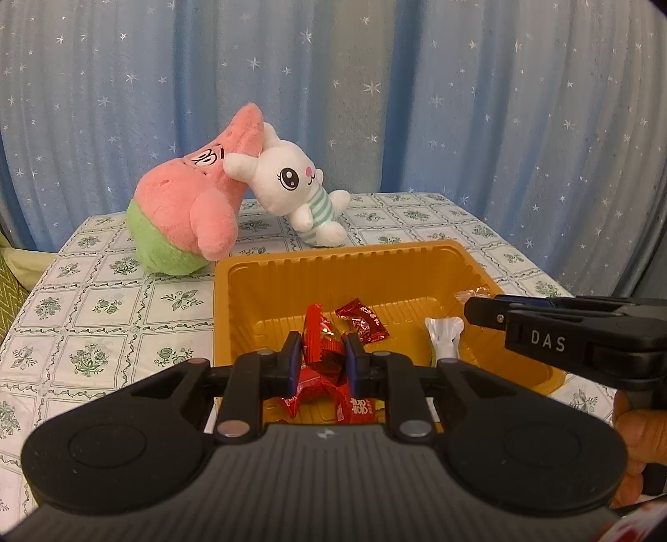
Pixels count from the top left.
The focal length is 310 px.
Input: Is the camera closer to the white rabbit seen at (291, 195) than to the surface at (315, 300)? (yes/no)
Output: no
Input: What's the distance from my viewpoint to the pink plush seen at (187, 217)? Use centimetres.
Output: 31.4 cm
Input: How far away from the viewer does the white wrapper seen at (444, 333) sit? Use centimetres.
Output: 28.5 cm
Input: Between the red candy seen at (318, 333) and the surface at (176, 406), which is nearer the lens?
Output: the surface at (176, 406)
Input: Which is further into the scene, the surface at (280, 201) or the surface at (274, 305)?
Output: the surface at (280, 201)
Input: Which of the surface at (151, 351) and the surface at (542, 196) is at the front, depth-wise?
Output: the surface at (151, 351)
